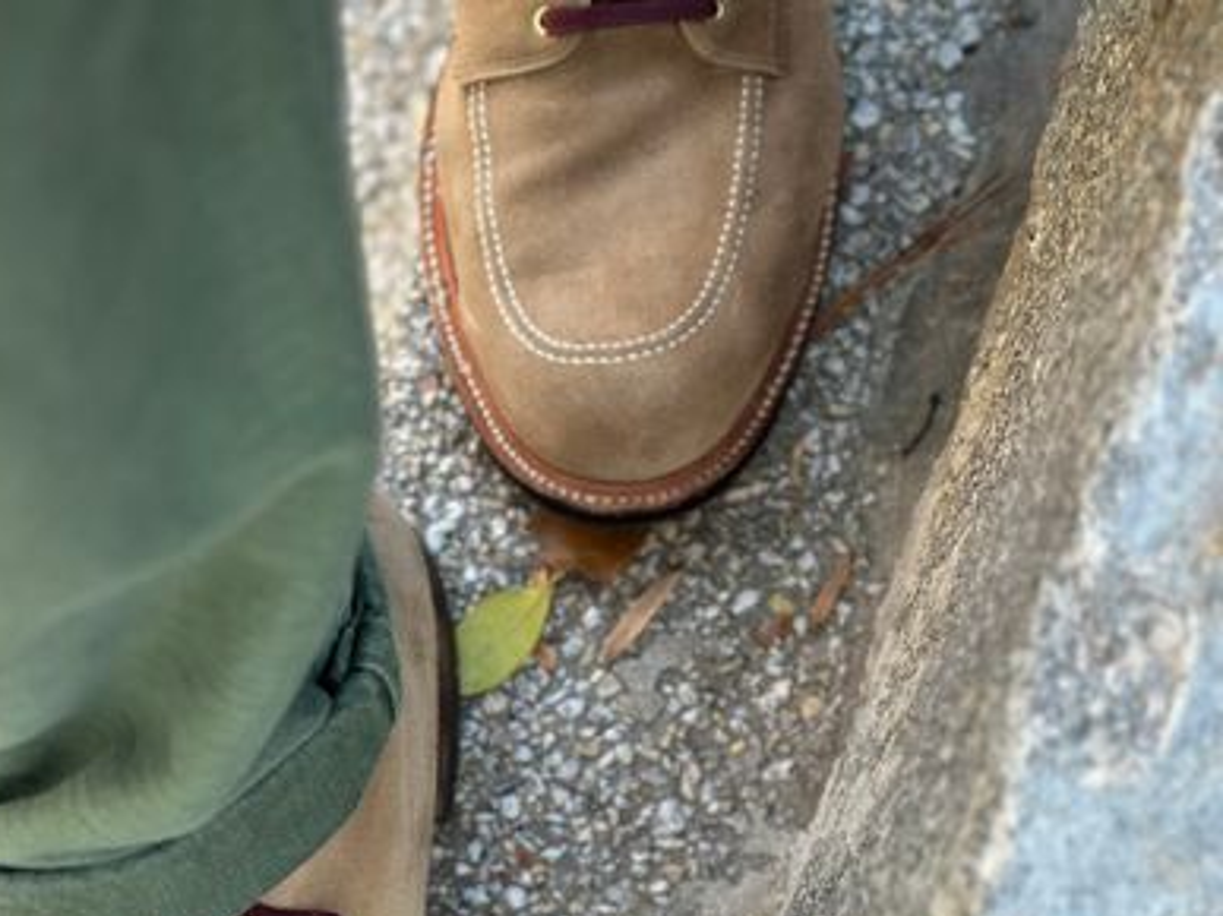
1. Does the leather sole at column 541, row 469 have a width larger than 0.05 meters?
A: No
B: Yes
B: Yes
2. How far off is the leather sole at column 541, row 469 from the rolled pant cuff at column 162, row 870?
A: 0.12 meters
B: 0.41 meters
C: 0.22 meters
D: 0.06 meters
C: 0.22 meters
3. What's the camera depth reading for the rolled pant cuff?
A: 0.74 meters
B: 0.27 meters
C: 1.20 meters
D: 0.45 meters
A: 0.74 meters
